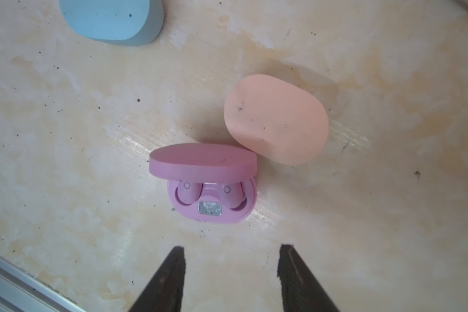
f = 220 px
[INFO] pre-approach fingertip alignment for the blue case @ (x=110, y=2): left 71 millimetres, then up 95 millimetres
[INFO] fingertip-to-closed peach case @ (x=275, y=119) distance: 68 millimetres
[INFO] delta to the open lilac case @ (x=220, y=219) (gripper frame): left 7 millimetres, then down 22 millimetres, then forward 43 millimetres
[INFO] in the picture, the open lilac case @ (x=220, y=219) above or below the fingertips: above
